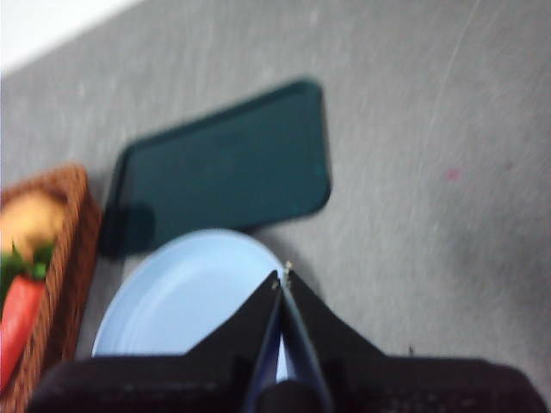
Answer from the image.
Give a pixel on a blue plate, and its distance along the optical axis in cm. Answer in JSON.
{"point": [186, 292], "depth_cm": 34.5}
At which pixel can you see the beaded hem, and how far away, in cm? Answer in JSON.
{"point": null, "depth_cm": null}
